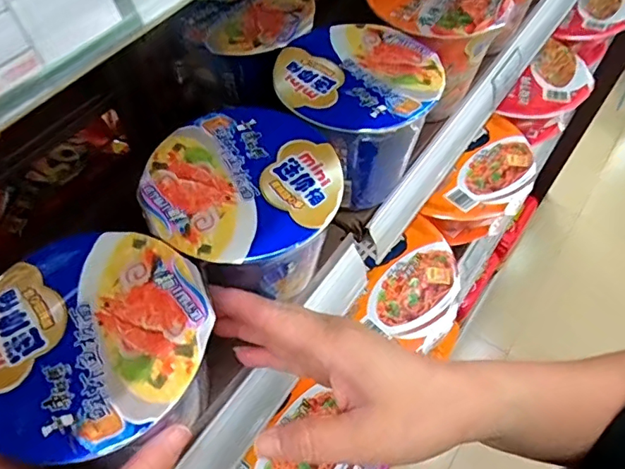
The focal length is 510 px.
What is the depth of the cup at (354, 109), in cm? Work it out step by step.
Edge pixels: (358, 24), (358, 210)
True span ≈ 12.8 cm
Apparent span = 210 − 24 = 186 px
Depth = focal length × true span / apparent span = 510 × 12.8 / 186 = 35.1 cm
